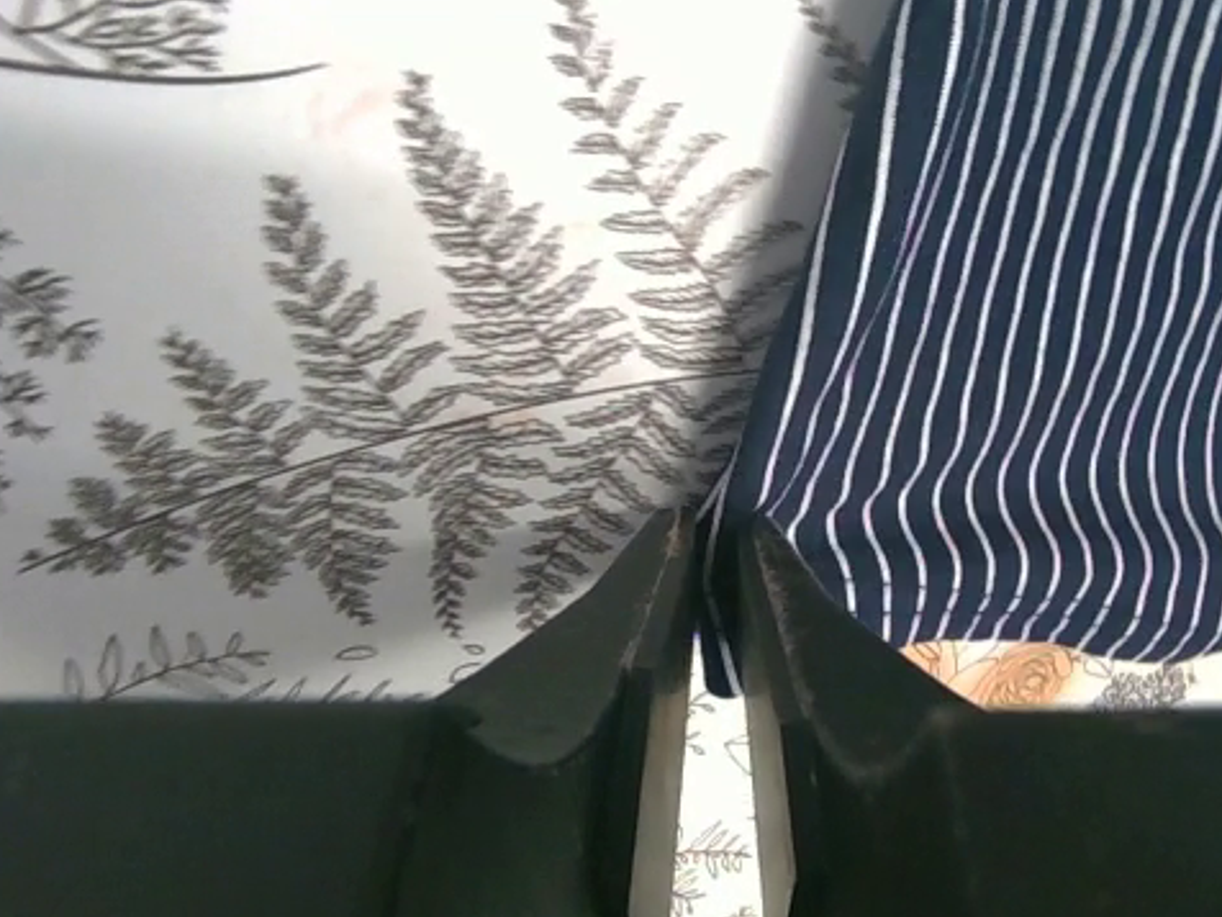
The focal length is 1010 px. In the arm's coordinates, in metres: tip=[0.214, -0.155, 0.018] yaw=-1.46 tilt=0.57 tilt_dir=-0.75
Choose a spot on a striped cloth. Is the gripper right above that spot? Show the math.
Striped cloth: pixel (1166, 360)
Spot straight below the gripper: (706, 529)
Gap right in the image ≈ 0.086 m
Gap up in the image ≈ 0.013 m
Image right, in the arm's axes = (cos(yaw), sin(yaw)) = (cos(-1.46), sin(-1.46)) = (0.111, -0.994)
Image up, in the arm's axes = (-sin(yaw), cos(yaw)) = (0.994, 0.111)
Move = gap right × image right + gap up × image up = 0.086 × (0.111, -0.994) + 0.013 × (0.994, 0.111) = (0.022, -0.084) m
Target = tip + move = (0.214, -0.155) + (0.022, -0.084) = (0.236, -0.239) m
Distance to move = √(0.022² + (-0.084)²) = 0.087 m
Lined up (within 0.02 m)? 0.087 ≥ 0.02, so no
